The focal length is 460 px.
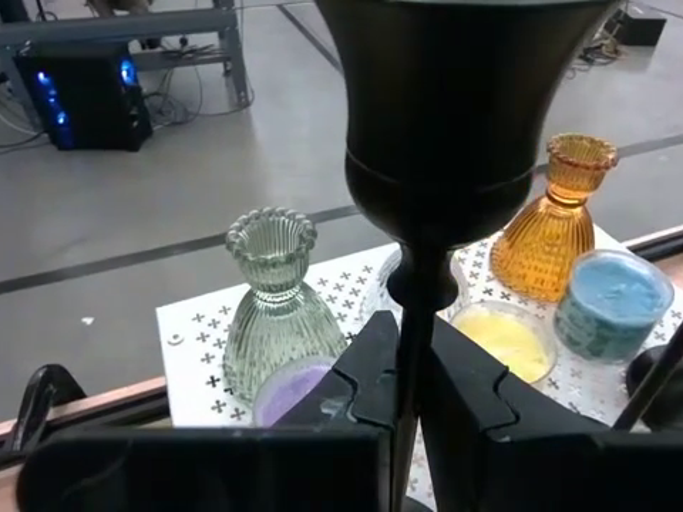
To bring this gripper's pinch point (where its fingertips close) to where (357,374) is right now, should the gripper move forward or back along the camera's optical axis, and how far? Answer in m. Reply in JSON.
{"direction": "back", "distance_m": 0.036}

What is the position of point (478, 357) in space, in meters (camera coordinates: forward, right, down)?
(0.078, 0.024, 0.018)

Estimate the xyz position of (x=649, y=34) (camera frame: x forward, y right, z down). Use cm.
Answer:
(352.4, 243.7, -175.1)

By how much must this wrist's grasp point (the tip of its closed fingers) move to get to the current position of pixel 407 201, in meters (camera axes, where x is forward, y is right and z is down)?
(-0.038, -0.004, -0.028)

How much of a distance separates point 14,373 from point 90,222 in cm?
75.7

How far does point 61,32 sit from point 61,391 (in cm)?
253.5

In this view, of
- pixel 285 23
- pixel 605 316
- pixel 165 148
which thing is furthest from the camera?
pixel 285 23

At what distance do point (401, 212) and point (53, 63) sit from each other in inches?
106.33

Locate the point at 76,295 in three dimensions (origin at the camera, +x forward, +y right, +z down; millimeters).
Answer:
(1714, -970, 144)

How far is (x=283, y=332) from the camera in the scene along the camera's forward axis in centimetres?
23.6

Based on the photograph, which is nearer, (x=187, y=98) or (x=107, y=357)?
(x=107, y=357)

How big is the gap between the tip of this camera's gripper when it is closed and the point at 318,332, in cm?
14.5

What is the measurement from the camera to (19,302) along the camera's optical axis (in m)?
1.685

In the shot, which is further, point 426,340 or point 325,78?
point 325,78

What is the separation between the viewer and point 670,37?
12.405 ft

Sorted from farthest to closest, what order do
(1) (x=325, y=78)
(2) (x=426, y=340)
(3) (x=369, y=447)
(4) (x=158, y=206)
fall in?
(1) (x=325, y=78), (4) (x=158, y=206), (2) (x=426, y=340), (3) (x=369, y=447)

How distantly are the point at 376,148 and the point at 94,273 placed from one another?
6.473 feet

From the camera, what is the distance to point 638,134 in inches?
100.17

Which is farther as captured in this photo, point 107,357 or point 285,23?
point 285,23

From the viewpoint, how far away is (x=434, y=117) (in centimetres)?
6.2

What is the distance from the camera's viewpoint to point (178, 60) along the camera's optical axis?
2.722 metres

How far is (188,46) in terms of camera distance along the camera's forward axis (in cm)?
285.8

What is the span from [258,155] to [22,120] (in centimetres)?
144.3

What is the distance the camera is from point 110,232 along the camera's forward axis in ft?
6.488

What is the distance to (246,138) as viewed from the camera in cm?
256.0

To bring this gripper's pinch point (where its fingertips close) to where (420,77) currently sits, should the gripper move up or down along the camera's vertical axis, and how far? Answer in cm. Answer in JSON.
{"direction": "up", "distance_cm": 4.3}
